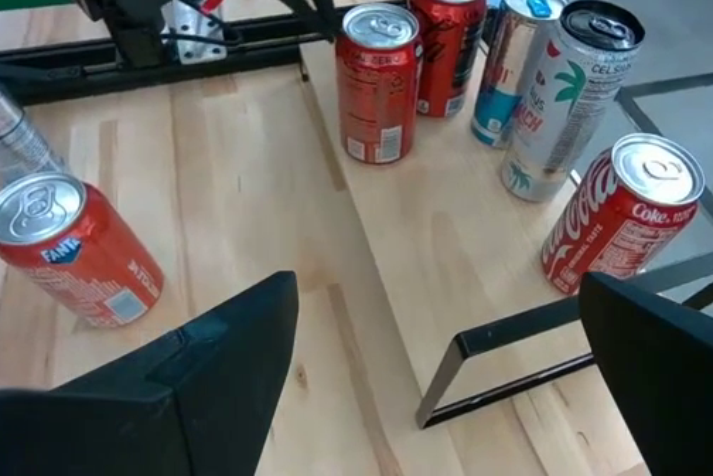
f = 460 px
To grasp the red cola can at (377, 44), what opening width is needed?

6.1 centimetres

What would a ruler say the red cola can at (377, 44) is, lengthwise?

12.7 centimetres

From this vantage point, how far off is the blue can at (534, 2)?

33.6 centimetres

